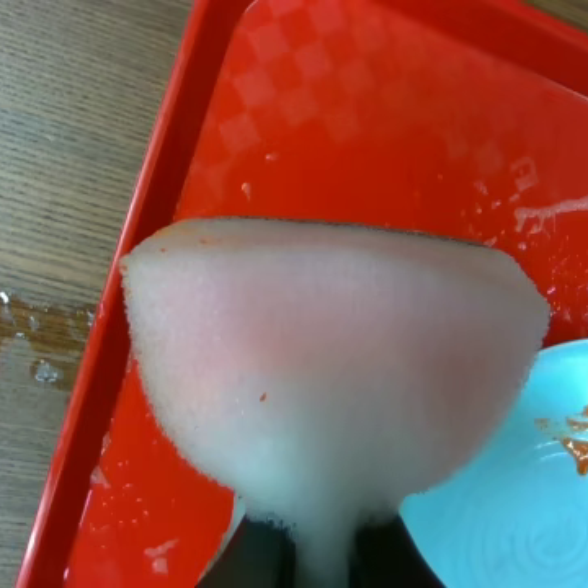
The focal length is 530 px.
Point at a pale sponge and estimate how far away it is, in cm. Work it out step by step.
Location: (337, 340)
Edge pixels: (206, 220), (455, 469)
Size in the image = √((455 − 206)² + (469 − 220)²) = 352 px
Physical size ≈ 5.3 cm
Depth = focal length × physical size / size in the image = 530 × 5.3 / 352 = 8.0 cm
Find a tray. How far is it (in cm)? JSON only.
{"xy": [435, 116], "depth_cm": 21.0}
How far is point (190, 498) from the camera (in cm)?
20.5
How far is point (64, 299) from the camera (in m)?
0.191
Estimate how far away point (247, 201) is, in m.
0.199
